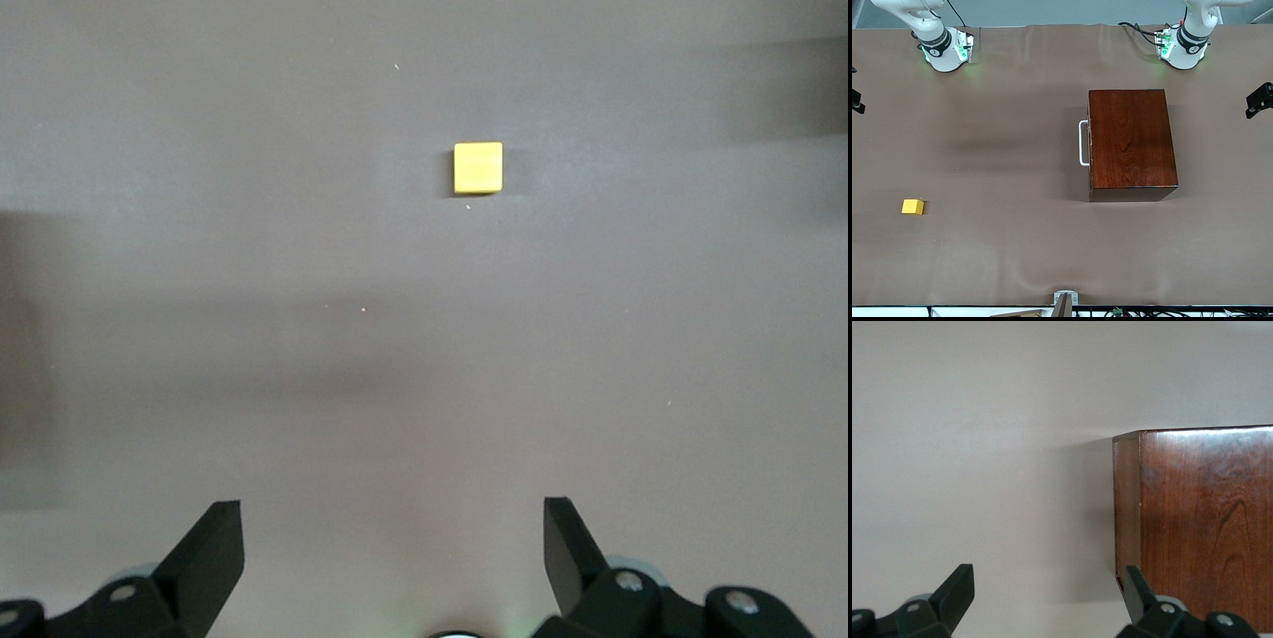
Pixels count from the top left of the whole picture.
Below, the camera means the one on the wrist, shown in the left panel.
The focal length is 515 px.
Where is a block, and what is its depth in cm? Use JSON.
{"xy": [478, 168], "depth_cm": 54.1}
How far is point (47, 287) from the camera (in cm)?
62.7
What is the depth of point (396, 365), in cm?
62.8
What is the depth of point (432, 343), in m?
0.621
